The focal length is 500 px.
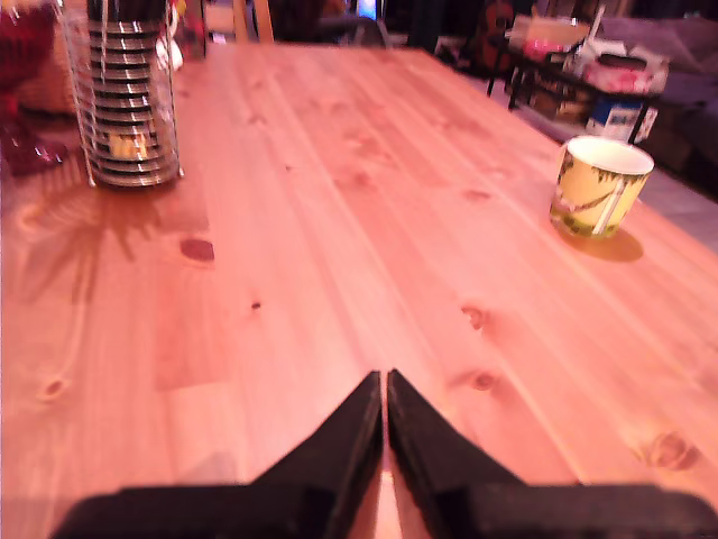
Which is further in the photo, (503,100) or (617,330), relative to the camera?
(503,100)

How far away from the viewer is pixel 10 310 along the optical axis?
1.175ft

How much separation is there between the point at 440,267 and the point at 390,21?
380.3 centimetres

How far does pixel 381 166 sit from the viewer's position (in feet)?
2.033

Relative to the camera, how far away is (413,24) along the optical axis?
3620 millimetres

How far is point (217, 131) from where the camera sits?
647 mm

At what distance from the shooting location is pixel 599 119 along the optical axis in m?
2.280

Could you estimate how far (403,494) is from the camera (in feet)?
0.322

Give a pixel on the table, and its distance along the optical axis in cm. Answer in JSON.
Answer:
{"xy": [370, 225], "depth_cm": 50.5}

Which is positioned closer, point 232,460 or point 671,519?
point 671,519

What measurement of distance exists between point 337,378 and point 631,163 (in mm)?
394

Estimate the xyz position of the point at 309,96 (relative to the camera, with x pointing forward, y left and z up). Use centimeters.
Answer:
(79.9, 8.4, 28.0)

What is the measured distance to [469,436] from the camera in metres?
0.317

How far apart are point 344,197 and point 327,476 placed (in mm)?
481

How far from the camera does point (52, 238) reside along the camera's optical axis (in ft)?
1.413

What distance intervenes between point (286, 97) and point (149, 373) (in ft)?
1.859

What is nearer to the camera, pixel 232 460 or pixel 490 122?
pixel 232 460

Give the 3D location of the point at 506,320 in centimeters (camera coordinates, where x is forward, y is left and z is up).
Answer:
(41.0, -11.6, -3.8)
